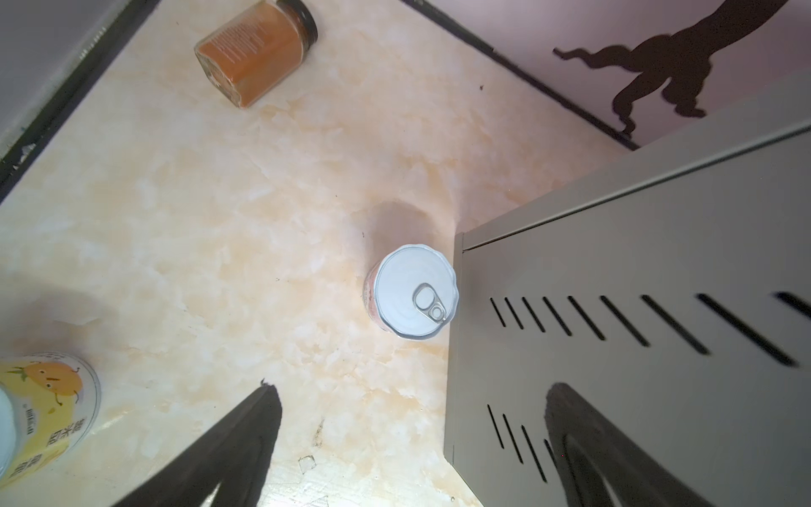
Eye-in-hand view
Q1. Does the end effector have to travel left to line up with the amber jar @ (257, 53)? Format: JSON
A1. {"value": true}

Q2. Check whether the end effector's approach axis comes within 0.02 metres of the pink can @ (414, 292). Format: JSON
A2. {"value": false}

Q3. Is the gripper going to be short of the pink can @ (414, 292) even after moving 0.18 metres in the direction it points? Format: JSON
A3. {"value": false}

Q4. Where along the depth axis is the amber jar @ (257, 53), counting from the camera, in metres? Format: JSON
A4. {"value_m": 0.249}

